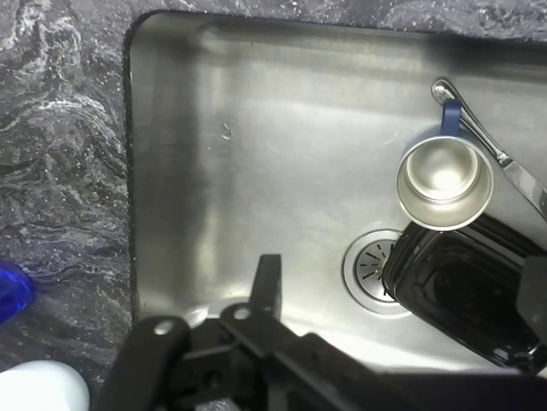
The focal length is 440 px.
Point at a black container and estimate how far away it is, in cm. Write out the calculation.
Location: (451, 269)
Edges: (453, 338), (519, 233)
Apparent size = sqrt((519 - 453)^2 + (338 - 233)^2) = 124 px
True size: about 13.9 cm
Distance = focal length * true size / apparent size = 440 * 13.9 / 124 = 49.3 cm
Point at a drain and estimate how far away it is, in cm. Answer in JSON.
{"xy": [366, 256], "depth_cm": 55.2}
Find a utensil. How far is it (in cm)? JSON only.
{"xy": [521, 178], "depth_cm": 47.7}
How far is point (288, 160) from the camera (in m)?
0.540
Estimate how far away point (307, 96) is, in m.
0.510
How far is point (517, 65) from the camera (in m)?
0.448
